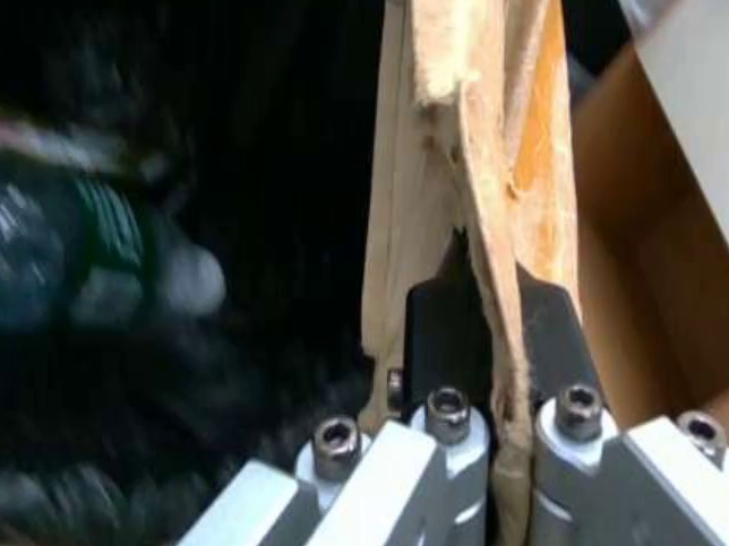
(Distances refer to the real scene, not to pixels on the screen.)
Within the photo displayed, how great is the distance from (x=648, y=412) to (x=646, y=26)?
41.6 centimetres

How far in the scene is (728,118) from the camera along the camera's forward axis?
1.926 ft

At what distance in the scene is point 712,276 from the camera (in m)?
0.863

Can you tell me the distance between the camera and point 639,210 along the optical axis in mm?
959

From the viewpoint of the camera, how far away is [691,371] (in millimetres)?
869

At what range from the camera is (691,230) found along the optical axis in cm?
90.8

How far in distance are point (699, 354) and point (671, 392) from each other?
0.101 meters

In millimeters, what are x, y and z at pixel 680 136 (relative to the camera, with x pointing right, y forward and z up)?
(385, 633, 126)

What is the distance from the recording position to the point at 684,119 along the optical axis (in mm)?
635

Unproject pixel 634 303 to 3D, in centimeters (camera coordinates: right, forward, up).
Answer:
(45.6, 88.9, -3.9)

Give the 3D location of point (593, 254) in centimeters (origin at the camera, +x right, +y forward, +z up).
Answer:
(37.7, 87.4, 2.2)

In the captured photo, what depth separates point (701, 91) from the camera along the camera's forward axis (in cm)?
62.2

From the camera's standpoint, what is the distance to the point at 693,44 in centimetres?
64.1

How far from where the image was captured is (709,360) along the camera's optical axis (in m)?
0.847
